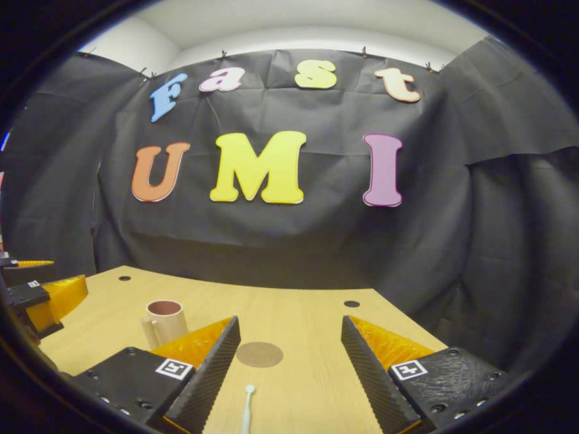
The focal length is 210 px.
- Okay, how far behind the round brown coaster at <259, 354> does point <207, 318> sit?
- 12.2 cm
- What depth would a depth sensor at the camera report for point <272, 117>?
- 75.6 cm
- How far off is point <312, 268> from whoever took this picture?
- 71.0 cm
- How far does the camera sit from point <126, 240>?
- 72.9 cm
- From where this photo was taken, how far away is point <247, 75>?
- 78.1 cm
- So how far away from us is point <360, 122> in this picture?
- 70.0 cm
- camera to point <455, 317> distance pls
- 54.0 cm
